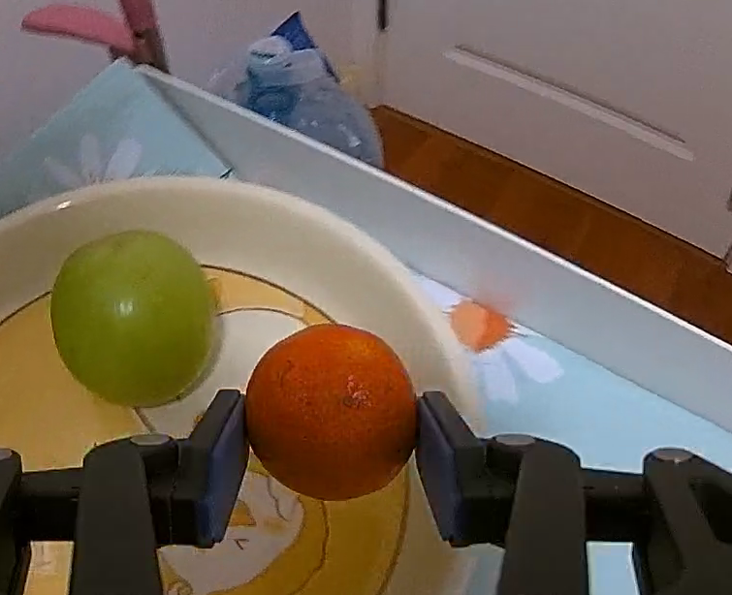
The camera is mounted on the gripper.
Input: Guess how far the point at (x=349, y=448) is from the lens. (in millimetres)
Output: approx. 128 millimeters
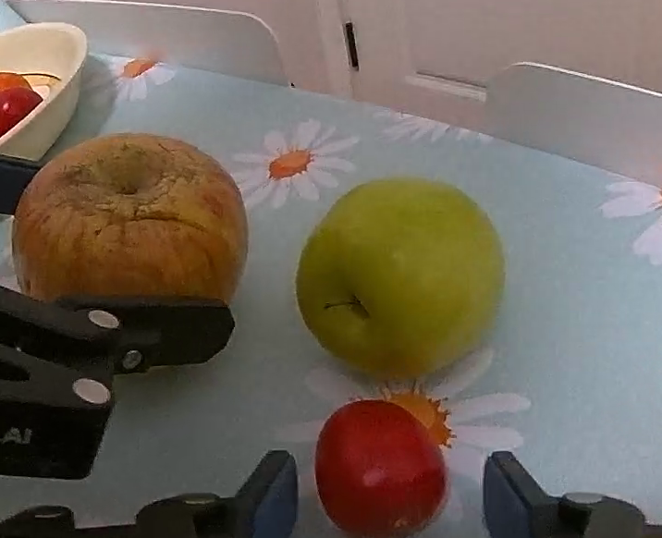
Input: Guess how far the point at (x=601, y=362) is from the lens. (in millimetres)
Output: approx. 183 millimeters
